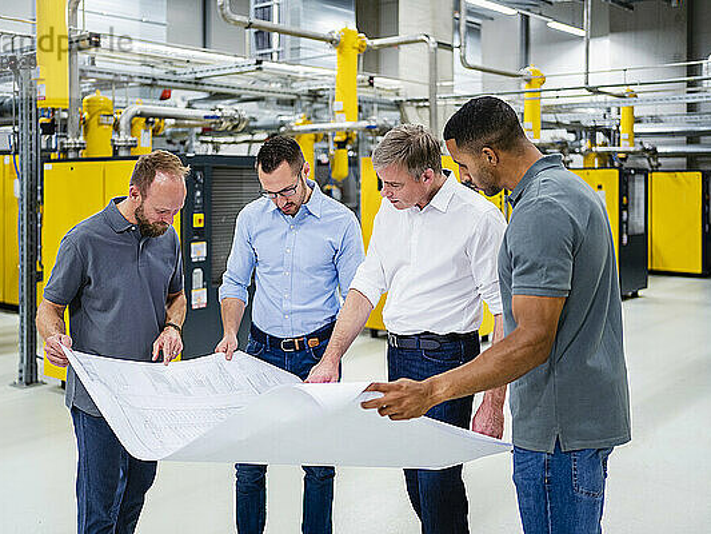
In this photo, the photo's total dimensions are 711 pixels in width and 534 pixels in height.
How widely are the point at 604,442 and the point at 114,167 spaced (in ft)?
14.2

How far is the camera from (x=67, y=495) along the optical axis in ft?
12.2

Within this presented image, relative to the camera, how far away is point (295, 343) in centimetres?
275

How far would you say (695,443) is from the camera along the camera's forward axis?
182 inches

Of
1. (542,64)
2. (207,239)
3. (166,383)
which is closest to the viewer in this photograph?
(166,383)

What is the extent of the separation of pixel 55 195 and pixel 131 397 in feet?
13.3

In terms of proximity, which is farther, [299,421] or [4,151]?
[4,151]

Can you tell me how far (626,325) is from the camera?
8525 mm

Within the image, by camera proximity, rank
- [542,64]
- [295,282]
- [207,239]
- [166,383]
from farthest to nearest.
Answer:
[542,64]
[207,239]
[295,282]
[166,383]

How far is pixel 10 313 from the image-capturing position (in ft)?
29.6

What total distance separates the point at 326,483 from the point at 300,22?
37.6 ft

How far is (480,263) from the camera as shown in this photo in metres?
2.45

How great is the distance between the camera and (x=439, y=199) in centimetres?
248

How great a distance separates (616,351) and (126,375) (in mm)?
1277

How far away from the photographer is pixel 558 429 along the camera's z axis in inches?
69.1

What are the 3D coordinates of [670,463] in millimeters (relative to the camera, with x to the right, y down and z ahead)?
(1684, 1053, 4244)

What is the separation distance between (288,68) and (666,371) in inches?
220

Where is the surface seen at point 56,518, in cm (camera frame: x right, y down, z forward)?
(-133, 112, 346)

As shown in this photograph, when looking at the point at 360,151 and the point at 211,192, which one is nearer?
the point at 211,192

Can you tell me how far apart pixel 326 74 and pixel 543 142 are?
3.67 meters

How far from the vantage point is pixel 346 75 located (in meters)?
7.19

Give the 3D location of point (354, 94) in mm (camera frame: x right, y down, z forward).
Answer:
(-13, -1586, 7220)
